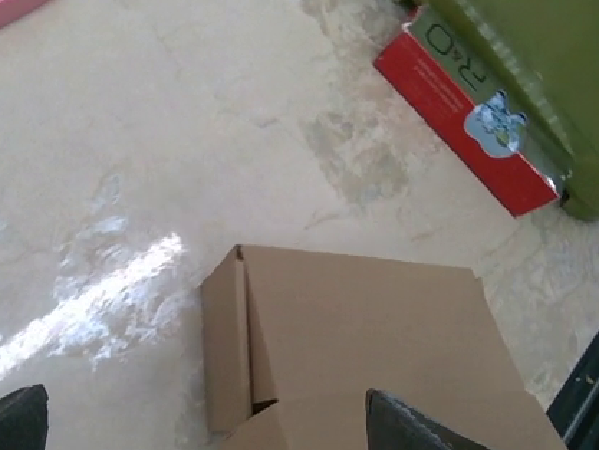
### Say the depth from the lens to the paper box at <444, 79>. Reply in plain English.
Roughly 43.3 cm.

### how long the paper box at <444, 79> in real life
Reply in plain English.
close to 18.2 cm

